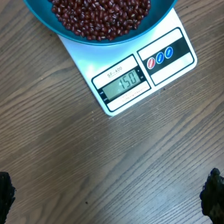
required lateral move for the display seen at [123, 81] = Right
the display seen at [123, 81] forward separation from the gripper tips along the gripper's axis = 0.20 metres
